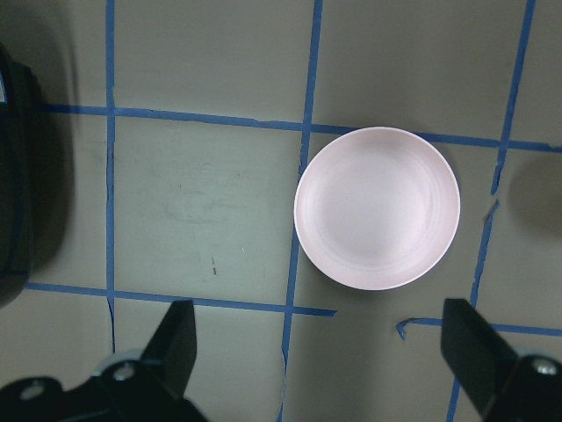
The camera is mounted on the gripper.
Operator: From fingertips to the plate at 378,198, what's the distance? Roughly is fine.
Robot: The gap is 14 inches.
